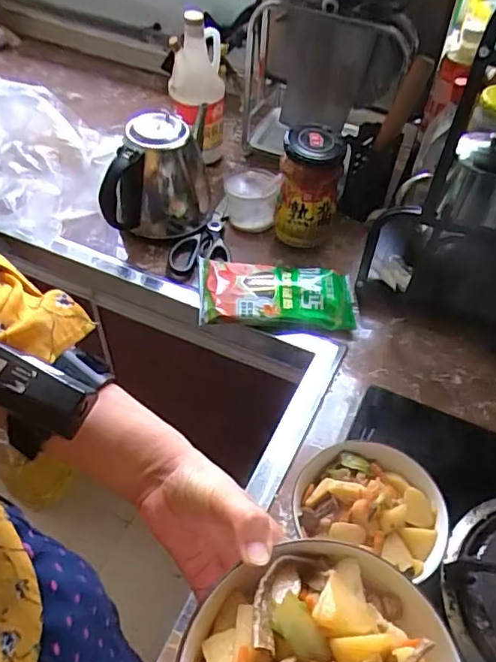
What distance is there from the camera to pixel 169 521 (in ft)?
1.138

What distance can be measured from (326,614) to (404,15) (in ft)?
2.614

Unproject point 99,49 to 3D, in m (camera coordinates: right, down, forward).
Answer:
(-0.312, -0.591, 1.185)

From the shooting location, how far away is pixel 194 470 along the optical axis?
13.66 inches

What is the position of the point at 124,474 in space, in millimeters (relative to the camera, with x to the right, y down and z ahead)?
(-81, 95, 355)

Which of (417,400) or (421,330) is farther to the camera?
(421,330)

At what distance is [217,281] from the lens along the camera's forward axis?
0.725 m

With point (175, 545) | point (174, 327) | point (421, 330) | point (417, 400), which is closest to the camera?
point (175, 545)

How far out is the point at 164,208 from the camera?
0.823 meters

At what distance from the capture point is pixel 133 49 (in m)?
1.126

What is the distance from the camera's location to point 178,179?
2.619 feet

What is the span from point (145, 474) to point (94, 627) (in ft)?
0.769

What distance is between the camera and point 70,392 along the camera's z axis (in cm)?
31.4

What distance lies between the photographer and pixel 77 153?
0.791 meters

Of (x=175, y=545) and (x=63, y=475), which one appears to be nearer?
(x=175, y=545)

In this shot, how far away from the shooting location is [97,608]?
506 mm

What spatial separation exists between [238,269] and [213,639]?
0.521 meters

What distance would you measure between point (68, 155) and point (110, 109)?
0.358 meters

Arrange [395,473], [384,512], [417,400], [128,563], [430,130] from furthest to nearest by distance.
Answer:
1. [128,563]
2. [430,130]
3. [417,400]
4. [395,473]
5. [384,512]

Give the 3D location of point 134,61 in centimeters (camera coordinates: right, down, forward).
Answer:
(-23.3, -55.5, 115.8)

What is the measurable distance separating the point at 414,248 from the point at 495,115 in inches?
8.28

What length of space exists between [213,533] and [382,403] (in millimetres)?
343
